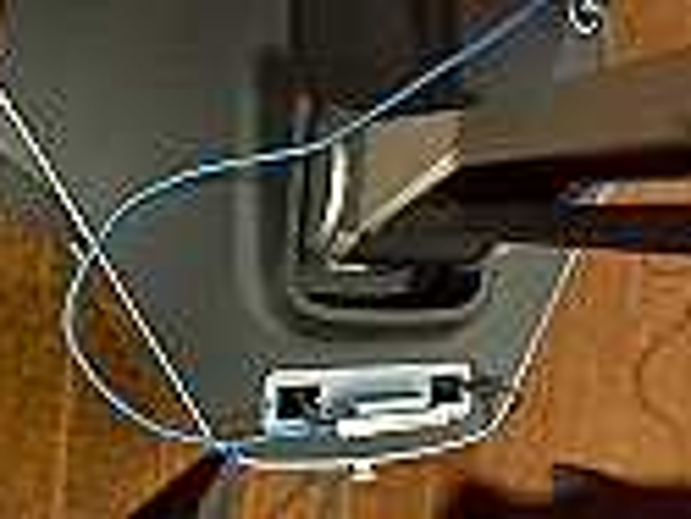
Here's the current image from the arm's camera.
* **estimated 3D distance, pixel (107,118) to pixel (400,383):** 0.334 metres
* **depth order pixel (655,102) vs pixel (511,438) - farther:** Pixel (511,438)
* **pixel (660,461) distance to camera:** 1.293 metres
